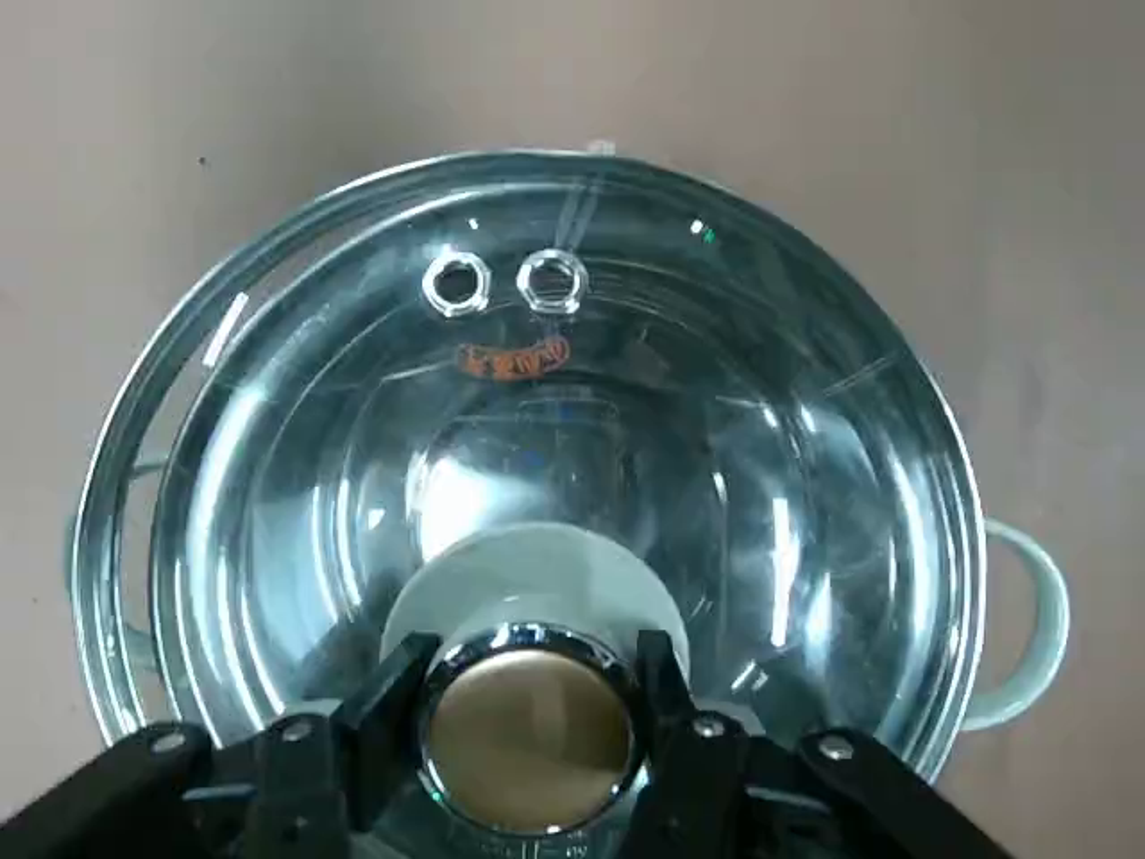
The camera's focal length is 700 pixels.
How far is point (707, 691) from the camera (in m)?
0.221
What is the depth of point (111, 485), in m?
0.176
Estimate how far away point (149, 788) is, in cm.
9.1
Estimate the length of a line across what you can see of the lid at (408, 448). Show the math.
Real size ≈ 22.4 cm
Endpoints: (104, 434), (968, 474)
Size in the image = sqrt((968 - 104)^2 + (474 - 434)^2) = 865 px
